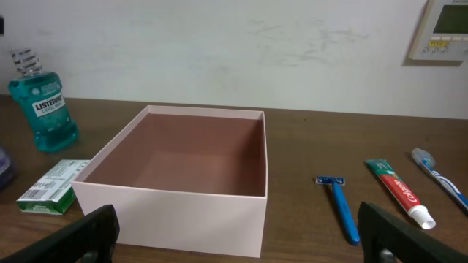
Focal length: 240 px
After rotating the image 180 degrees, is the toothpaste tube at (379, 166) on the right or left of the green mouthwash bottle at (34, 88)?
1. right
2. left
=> 2
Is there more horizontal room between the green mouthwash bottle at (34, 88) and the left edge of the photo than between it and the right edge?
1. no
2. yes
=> 1
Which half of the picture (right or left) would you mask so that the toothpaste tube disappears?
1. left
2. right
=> 2
